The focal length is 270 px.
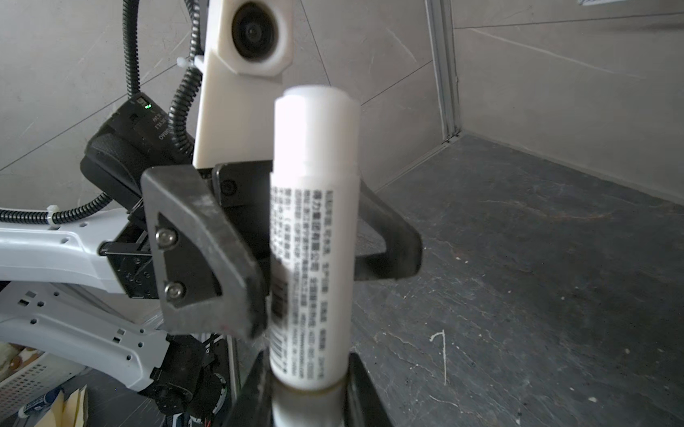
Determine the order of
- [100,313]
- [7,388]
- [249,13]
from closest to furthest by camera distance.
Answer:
[249,13]
[100,313]
[7,388]

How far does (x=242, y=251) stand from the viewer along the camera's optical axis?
7.0cm

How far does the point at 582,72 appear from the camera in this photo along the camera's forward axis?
1.603ft

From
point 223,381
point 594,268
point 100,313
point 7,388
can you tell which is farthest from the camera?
point 7,388

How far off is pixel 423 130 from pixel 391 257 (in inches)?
29.36

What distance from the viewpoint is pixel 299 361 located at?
7.2 cm

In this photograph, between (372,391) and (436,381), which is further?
(436,381)

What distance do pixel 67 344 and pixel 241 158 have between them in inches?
14.16

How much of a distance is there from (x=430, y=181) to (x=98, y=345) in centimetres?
66.1

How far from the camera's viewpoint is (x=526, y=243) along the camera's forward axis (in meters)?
0.479

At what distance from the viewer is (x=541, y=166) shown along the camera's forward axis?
583mm

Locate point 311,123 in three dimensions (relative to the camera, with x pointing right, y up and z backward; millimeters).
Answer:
(-8, 20, -64)

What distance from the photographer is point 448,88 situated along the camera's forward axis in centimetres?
73.4

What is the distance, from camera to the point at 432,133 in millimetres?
805

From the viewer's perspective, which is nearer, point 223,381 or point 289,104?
point 289,104

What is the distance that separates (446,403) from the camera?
0.360 metres

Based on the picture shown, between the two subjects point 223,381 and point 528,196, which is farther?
point 528,196

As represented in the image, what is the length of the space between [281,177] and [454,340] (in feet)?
1.383

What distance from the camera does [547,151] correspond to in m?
0.612

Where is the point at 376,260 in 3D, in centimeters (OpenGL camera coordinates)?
(1.3, -1.8, -11.4)

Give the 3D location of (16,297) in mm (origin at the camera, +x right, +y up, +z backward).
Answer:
(-361, -87, -262)

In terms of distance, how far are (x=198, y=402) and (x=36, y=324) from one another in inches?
9.40

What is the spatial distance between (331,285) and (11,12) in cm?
66.5
